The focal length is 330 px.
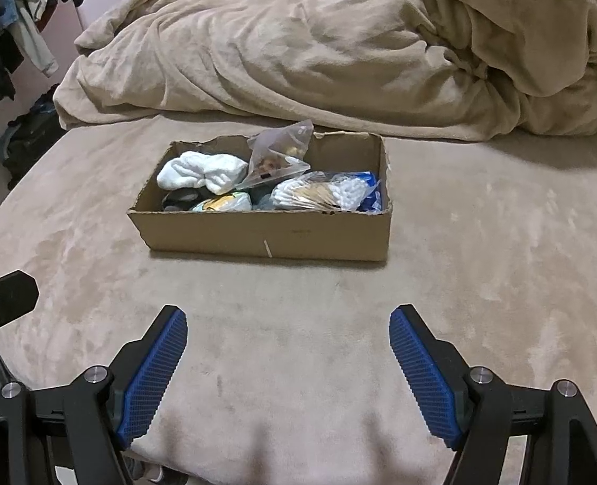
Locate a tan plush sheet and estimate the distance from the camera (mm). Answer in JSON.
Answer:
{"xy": [504, 276], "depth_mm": 277}

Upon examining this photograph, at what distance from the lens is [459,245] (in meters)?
0.308

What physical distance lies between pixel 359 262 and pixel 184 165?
0.202m

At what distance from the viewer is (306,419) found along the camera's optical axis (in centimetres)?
22.9

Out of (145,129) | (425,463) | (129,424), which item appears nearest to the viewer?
(129,424)

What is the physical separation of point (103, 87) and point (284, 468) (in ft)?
2.354

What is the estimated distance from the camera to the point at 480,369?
7.7cm

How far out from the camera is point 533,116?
0.401m

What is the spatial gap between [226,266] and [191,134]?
11.45 inches

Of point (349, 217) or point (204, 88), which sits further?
point (204, 88)

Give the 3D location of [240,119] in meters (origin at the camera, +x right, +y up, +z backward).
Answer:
(-0.096, 0.205, -0.511)

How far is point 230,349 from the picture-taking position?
26.8 centimetres

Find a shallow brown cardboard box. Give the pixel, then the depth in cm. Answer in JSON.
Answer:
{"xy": [271, 235], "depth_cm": 28.6}

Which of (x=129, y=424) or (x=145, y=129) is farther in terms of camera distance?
(x=145, y=129)

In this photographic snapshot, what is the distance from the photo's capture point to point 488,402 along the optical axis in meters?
0.065

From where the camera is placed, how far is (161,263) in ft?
1.083

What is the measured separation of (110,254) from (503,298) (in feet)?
1.405

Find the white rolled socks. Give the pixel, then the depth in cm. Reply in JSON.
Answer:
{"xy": [202, 173], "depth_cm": 31.7}

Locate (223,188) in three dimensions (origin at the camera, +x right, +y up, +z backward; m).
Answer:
(-0.074, 0.054, -0.314)

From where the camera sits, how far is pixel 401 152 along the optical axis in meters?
0.419
